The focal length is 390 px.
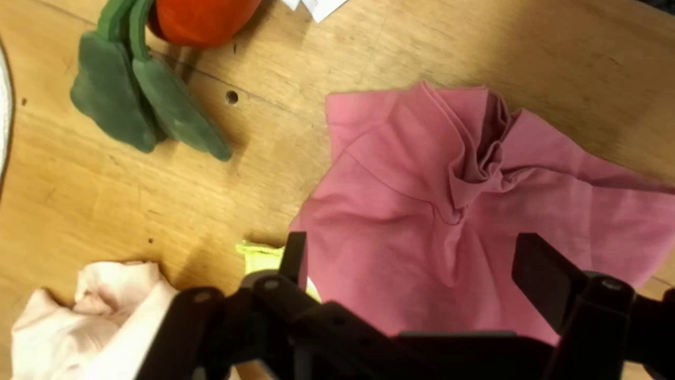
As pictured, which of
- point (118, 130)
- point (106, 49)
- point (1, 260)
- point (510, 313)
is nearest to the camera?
point (106, 49)

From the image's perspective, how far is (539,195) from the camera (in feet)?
0.765

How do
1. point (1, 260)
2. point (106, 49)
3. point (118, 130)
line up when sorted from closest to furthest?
point (106, 49)
point (118, 130)
point (1, 260)

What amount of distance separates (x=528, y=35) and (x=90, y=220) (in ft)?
1.147

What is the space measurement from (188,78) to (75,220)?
0.510ft

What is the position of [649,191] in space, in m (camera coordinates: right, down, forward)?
(0.181, -0.001, 0.225)

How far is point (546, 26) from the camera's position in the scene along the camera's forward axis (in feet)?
0.777

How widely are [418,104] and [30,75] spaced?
29.4 cm

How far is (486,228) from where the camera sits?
237 millimetres

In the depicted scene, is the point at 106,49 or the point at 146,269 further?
the point at 146,269

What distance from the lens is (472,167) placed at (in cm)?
20.7

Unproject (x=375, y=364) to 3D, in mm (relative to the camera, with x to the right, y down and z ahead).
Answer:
(7, 34, 76)

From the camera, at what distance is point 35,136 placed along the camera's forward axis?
1.005ft

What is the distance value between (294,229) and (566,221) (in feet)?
0.568

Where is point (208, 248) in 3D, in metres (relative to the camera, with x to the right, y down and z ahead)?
(-0.103, 0.044, 0.305)

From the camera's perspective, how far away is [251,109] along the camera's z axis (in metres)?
0.277

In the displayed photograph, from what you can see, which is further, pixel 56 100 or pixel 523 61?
pixel 56 100

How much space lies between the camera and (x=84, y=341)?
0.243 m

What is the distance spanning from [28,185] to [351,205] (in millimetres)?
270

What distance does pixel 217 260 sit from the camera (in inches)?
12.05

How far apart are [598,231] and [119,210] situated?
1.110ft

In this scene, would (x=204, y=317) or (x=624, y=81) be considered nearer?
(x=204, y=317)

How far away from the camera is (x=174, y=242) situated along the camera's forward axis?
30.8cm
